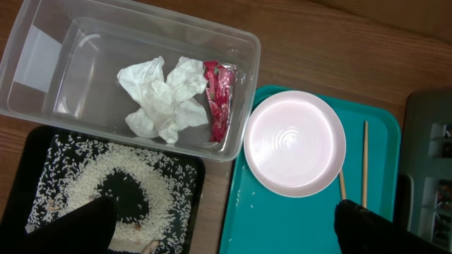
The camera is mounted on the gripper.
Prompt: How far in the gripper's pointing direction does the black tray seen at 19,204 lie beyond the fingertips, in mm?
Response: 193 mm

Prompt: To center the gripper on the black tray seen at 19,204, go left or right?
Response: left

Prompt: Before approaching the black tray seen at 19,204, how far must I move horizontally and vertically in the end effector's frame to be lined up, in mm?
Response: left by 321 mm; down by 189 mm

